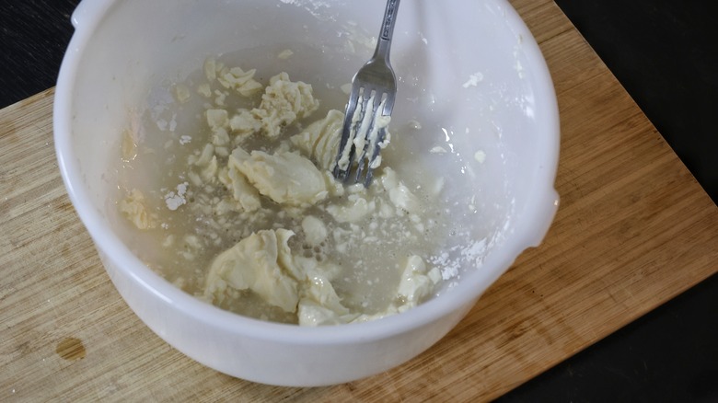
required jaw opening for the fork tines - 23mm.
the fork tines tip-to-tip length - 46mm.
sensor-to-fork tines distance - 639mm.
